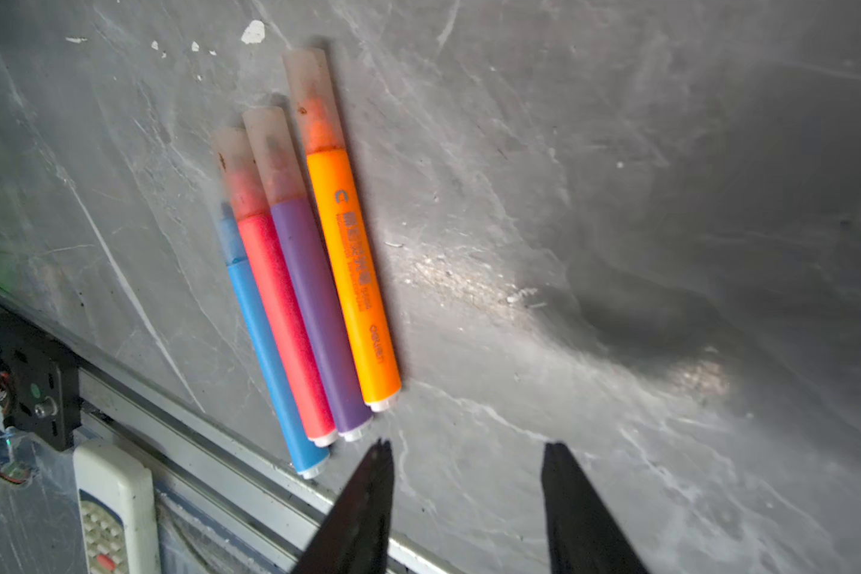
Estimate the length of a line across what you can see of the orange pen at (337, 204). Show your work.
Real size ≈ 13.3 cm
Edge pixels: (301, 49), (385, 409)
Size in the image = √((385 - 301)² + (409 - 49)²) = 370 px
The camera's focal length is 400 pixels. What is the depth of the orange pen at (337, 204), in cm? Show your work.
Distance = focal length · real size / size in the image = 400 · 13.3 / 370 = 14.4 cm
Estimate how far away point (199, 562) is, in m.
0.239
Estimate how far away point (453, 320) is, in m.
0.155
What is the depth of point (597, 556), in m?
0.062
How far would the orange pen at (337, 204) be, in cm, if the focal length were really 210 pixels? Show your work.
Distance = focal length · real size / size in the image = 210 · 13.3 / 370 = 7.5 cm
